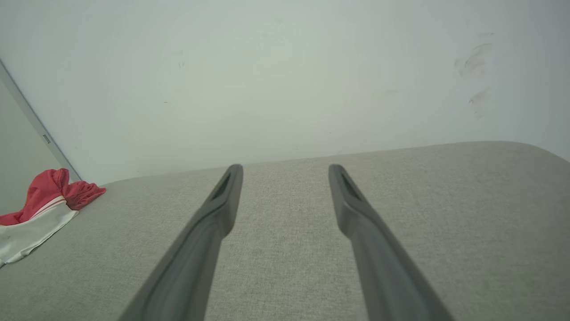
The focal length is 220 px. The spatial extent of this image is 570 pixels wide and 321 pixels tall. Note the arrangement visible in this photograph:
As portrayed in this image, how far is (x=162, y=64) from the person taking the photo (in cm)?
63.0

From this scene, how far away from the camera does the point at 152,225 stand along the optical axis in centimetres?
36.5

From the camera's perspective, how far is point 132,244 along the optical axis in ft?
1.08

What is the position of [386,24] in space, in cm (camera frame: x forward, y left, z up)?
(48.8, -23.5, 30.6)

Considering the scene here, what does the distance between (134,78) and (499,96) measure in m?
1.01

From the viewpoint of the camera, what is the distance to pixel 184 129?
0.72 meters

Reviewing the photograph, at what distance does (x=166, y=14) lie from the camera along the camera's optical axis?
1.844 feet

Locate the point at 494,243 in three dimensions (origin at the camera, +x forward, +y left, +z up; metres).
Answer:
(0.215, -0.219, -0.089)

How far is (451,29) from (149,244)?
72.9 cm

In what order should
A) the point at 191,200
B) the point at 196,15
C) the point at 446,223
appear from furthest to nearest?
the point at 196,15, the point at 191,200, the point at 446,223

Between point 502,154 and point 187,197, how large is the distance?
0.56 meters

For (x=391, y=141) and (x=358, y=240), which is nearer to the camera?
(x=358, y=240)

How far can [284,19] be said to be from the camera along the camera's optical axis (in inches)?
20.48

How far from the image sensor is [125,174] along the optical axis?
879 mm

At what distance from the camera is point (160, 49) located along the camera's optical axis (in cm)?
61.0

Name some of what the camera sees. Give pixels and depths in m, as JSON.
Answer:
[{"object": "garment", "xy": [42, 203], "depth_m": 0.440}, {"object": "pale wall", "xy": [266, 80], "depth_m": 0.596}]

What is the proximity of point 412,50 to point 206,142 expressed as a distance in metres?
0.64

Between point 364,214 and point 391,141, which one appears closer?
point 364,214
